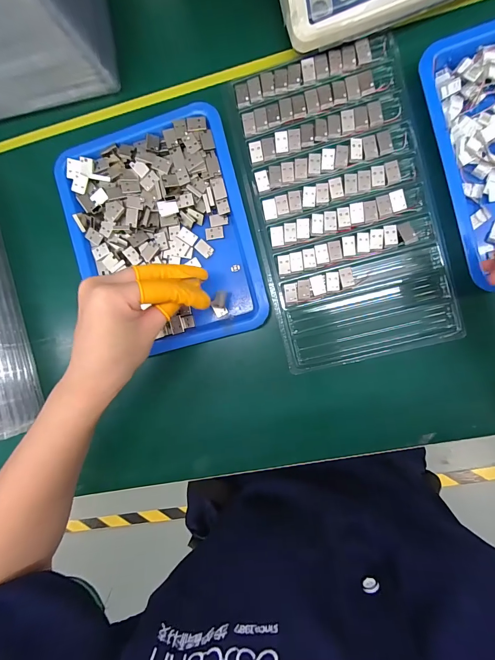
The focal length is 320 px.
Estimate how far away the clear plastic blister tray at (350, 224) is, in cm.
30.2
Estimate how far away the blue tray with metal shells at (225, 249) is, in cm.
31.1
